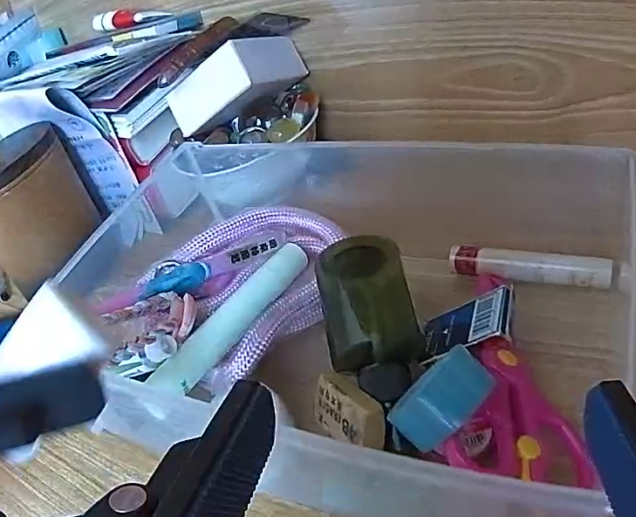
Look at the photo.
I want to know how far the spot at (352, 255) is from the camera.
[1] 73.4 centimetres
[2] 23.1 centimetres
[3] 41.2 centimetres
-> [2]
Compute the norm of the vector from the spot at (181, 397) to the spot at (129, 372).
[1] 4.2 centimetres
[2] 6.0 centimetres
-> [2]
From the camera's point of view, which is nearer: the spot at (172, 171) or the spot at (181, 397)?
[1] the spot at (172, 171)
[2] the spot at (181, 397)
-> [2]
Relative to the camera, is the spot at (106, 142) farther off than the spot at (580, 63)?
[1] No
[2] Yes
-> [2]
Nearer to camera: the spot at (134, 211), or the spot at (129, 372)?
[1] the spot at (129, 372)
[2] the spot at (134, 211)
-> [1]
